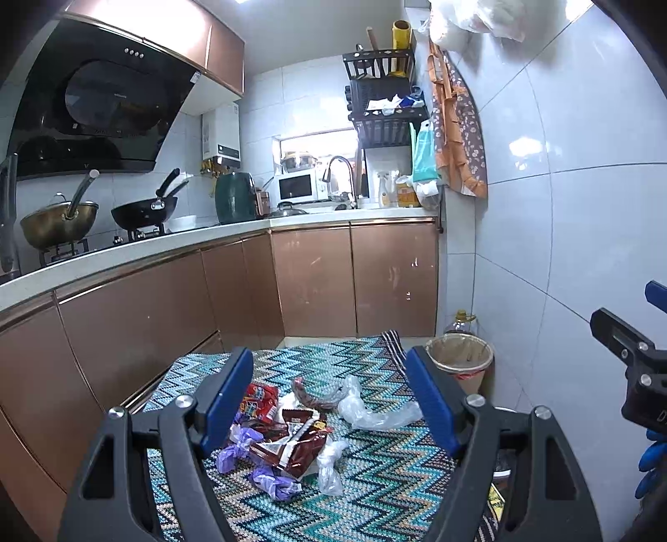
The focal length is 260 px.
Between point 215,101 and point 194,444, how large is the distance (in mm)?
1816

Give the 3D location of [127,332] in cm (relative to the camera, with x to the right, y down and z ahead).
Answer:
(-52.2, 13.3, 49.8)

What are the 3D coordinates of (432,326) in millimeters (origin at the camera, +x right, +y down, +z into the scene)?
(578, 260, 1354)

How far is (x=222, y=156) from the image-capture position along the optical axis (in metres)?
1.534

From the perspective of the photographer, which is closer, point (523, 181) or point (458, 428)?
point (458, 428)

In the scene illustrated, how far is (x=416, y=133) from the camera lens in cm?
102.4

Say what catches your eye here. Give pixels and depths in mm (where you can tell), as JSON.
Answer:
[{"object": "dark red wrapper", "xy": [292, 446], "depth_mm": 288}, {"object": "red snack bag", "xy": [261, 402], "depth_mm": 367}, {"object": "clear plastic bag", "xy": [369, 420]}, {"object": "zigzag cloth", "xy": [375, 492], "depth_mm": 245}]

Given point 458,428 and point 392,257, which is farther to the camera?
point 392,257

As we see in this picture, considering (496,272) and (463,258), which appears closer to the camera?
(496,272)

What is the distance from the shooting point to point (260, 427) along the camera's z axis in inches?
13.68

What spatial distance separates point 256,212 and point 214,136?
68.7 centimetres

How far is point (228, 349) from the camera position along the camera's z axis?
3.152ft

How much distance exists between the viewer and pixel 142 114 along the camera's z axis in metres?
0.742

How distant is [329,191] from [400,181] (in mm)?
663

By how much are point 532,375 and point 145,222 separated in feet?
4.652

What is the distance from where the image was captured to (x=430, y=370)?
94mm

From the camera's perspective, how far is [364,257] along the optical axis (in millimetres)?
1319

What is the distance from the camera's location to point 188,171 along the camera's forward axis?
54.57 inches
